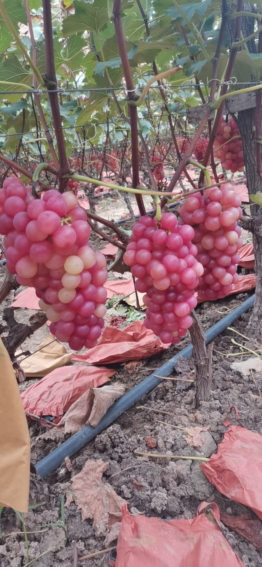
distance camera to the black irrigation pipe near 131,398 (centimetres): 92
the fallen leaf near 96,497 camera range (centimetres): 72
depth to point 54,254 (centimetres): 49
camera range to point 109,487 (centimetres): 73
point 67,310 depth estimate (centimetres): 51
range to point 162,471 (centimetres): 75
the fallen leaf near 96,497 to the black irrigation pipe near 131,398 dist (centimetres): 23
